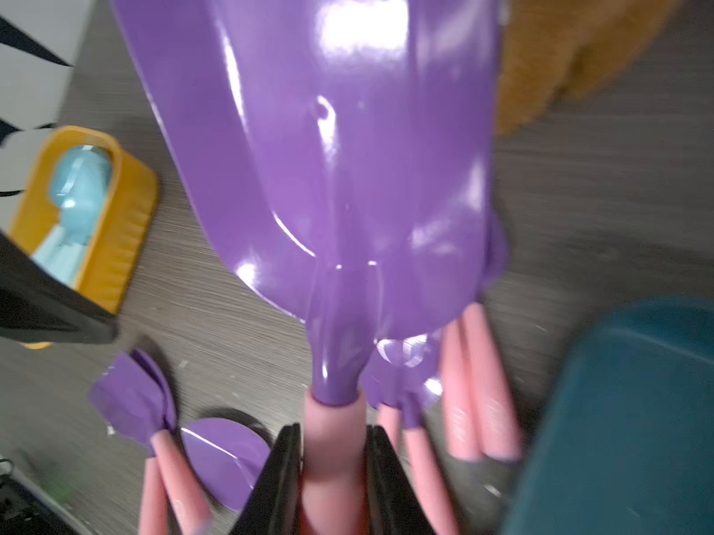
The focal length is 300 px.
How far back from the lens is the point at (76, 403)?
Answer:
371 mm
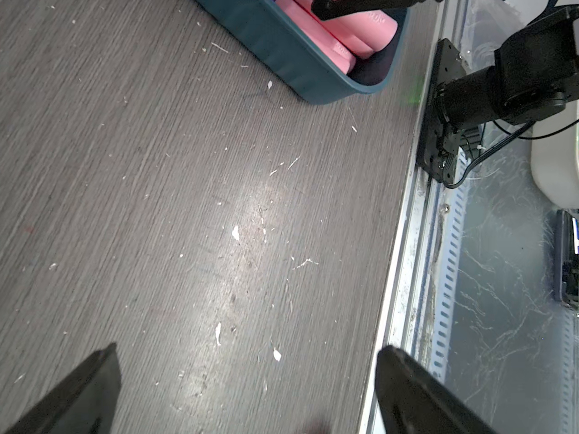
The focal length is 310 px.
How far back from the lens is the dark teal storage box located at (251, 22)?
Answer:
234 mm
